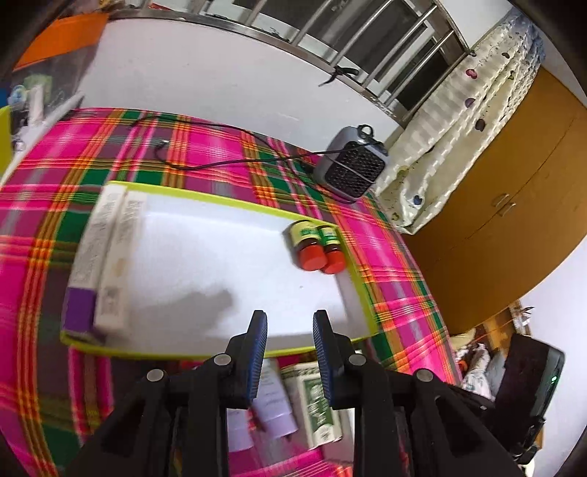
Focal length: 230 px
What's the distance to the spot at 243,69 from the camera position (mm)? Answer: Close to 420 mm.
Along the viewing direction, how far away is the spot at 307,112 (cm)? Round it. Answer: Around 59 cm.
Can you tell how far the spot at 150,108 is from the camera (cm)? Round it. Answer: Estimated at 41 cm.
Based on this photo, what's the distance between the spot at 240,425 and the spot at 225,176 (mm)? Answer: Best guess: 292 mm.
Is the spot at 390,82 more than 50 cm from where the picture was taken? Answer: yes
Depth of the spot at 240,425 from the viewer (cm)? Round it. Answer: About 12 cm from the camera.
